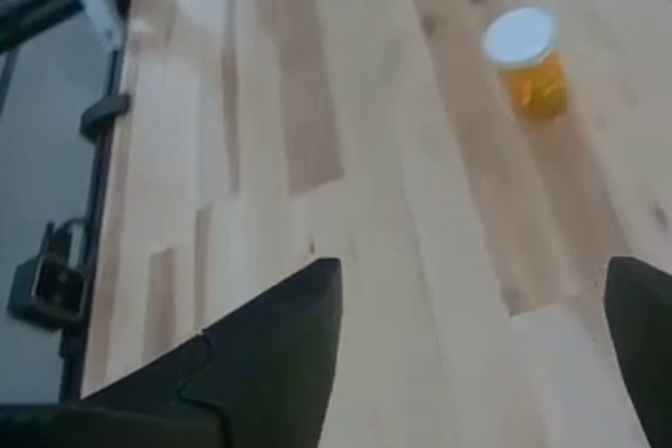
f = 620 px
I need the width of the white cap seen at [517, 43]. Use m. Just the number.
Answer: 0.045
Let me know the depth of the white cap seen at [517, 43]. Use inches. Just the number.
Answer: 15.1
